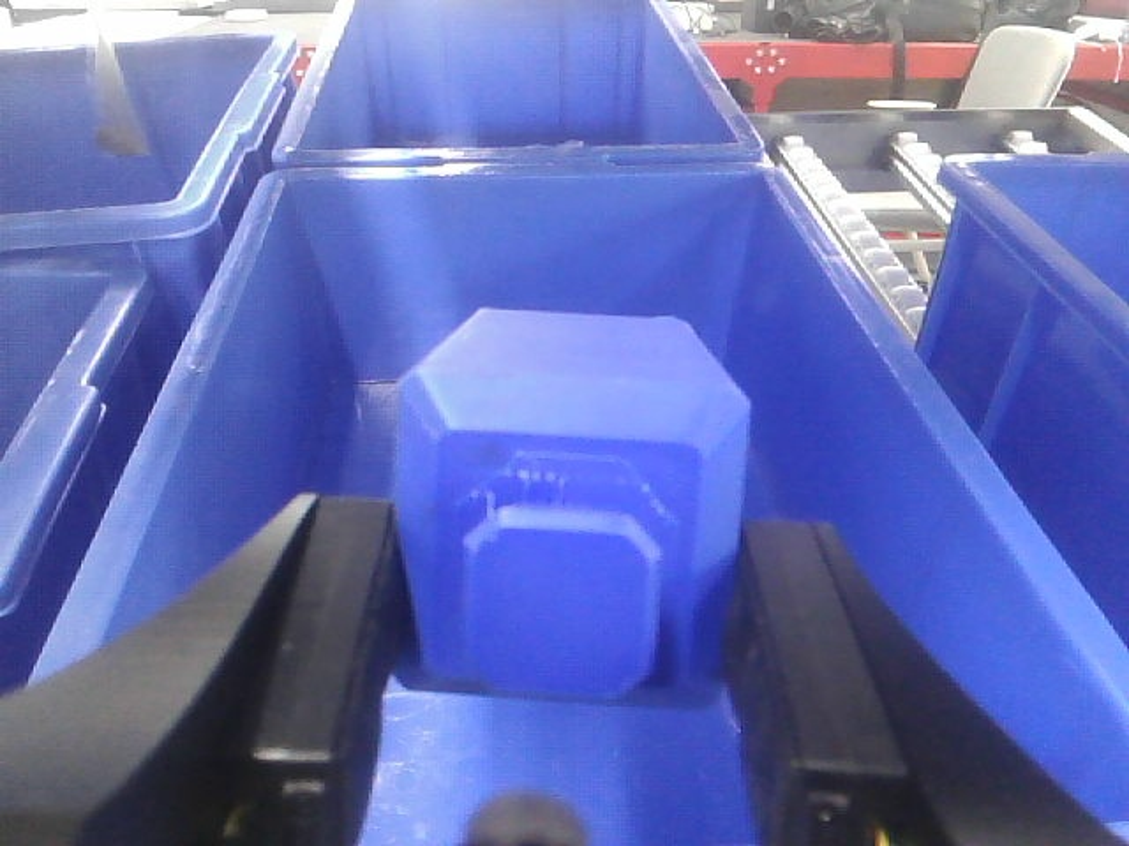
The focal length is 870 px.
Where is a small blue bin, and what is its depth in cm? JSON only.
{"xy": [1025, 335], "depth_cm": 53.1}
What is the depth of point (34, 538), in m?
0.334
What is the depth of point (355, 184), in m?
0.575
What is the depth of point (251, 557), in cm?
9.6
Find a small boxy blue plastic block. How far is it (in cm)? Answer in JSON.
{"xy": [570, 457], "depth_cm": 9.4}
